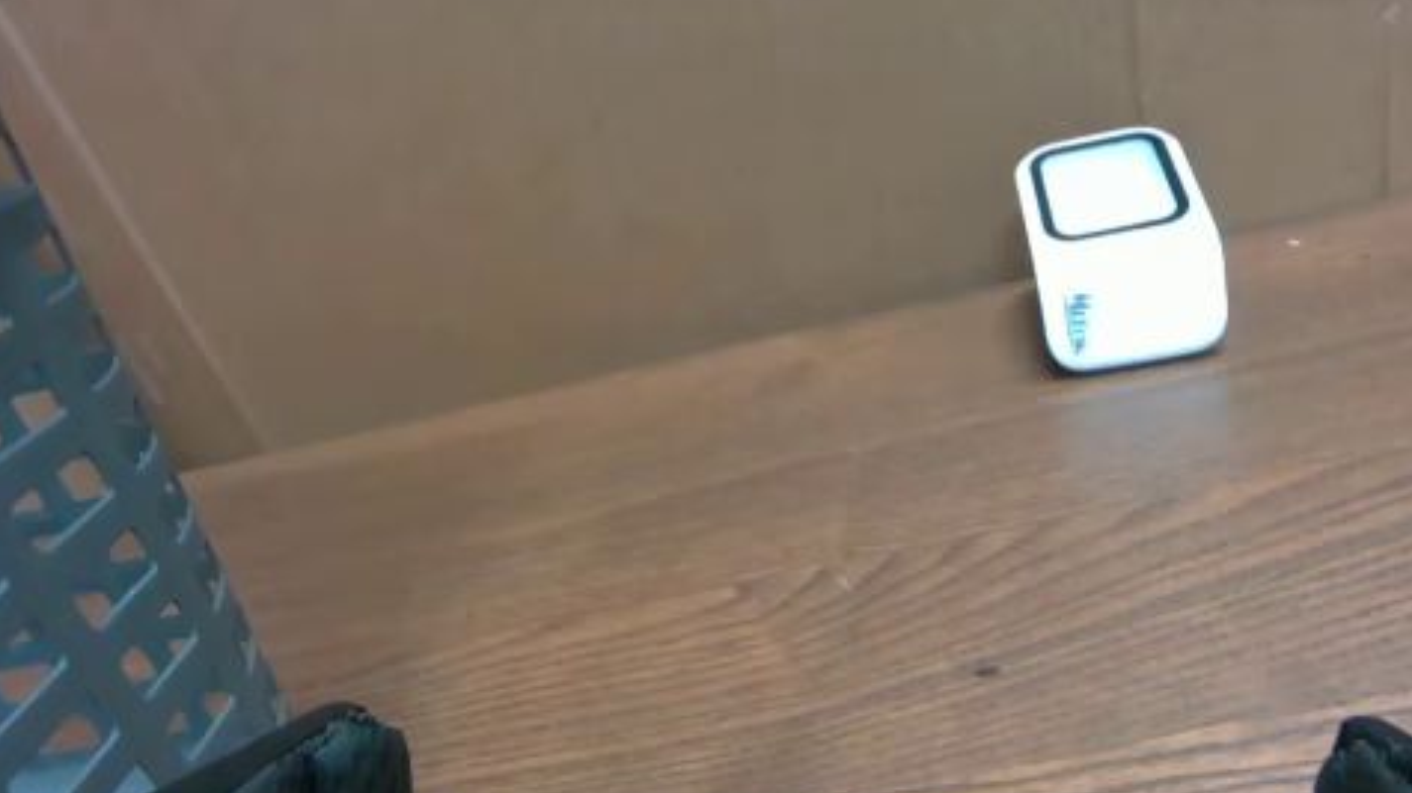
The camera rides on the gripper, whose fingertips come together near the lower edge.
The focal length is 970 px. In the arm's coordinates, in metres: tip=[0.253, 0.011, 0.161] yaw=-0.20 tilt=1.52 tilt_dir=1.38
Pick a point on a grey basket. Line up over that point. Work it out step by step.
Grey basket: pixel (84, 681)
Where the gripper would land: below the image
Gap right in the image ≈ -0.188 m
Gap up in the image ≈ 0.095 m
Image right, in the arm's axes = (cos(yaw), sin(yaw)) = (cos(-0.20), sin(-0.20)) = (0.980, -0.199)
Image up, in the arm's axes = (-sin(yaw), cos(yaw)) = (0.199, 0.980)
Move = gap right × image right + gap up × image up = -0.188 × (0.980, -0.199) + 0.095 × (0.199, 0.980) = (-0.165, 0.131) m
Goal = tip + move = (0.253, 0.011) + (-0.165, 0.131) = (0.088, 0.142) m
Length of the move = √((-0.165)² + 0.131²) = 0.211 m
Lined up already (within 0.02 m)? 0.211 ≥ 0.02, so no
